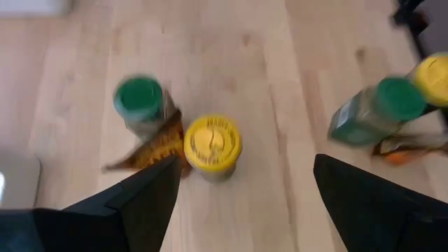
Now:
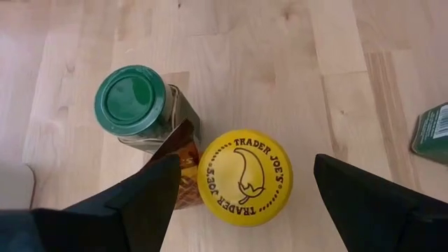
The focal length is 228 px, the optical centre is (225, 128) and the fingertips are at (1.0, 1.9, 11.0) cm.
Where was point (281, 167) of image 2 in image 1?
[234, 137]
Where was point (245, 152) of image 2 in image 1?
[213, 129]
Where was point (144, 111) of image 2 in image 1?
[148, 105]
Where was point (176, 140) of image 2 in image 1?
[168, 124]
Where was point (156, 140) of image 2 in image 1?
[153, 125]
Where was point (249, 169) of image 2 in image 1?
[215, 138]
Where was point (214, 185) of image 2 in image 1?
[194, 147]
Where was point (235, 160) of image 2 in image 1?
[207, 133]
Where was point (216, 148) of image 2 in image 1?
[195, 126]
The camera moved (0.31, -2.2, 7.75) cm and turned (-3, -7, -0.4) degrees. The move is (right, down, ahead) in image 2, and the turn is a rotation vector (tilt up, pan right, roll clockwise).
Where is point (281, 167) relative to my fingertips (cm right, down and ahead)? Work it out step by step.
In image 1: (234, 137)
Lens distortion: small
Without the rotation = (234, 137) rotated by (3, 7, 0.4) degrees = (262, 125)
Parallax in y = 125 - 167 = -42 px
Pixels from centre = 125 - 128 = -3 px
Depth = (focal length * move down - pixels from centre * move ahead) / parallax = (228 * (-2.2) - (-3) * 7.75) / (-42) = (-501.6 - (-23.25)) / (-42) = -478.35 / (-42) = 11.4 cm
Right of the camera = (x - centre x) * depth / focal length = (281 - 225) * 11.4 / 228 = 2.8 cm
Down from the camera = (y - centre y) * depth / focal length = (167 - 128) * 11.4 / 228 = 2.0 cm
From the fingertips = (right, down, depth) - fingertips = (2.8, 2.0, 11.4) - (1.0, 1.9, 11.0) = (1.8, 0.1, 0.4) cm
Is that point where the fingertips would close? yes
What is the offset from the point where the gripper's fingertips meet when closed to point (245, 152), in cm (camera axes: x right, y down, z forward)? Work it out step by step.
In image 1: (213, 129)
Lens distortion: small
Without the rotation = (213, 129) rotated by (3, 7, 0.4) degrees = (241, 117)
Parallax in y = 117 - 152 = -35 px
Pixels from centre = 117 - 128 = -11 px
Depth = (focal length * move down - pixels from centre * move ahead) / parallax = (228 * (-2.2) - (-11) * 7.75) / (-35) = (-501.6 - (-85.25)) / (-35) = -416.35 / (-35) = 11.9 cm
Right of the camera = (x - centre x) * depth / focal length = (245 - 225) * 11.9 / 228 = 1.0 cm
Down from the camera = (y - centre y) * depth / focal length = (152 - 128) * 11.9 / 228 = 1.3 cm
From the fingertips = (right, down, depth) - fingertips = (1.0, 1.3, 11.9) - (1.0, 1.9, 11.0) = (0.0, -0.6, 0.9) cm
Is that point where the fingertips would close? maybe
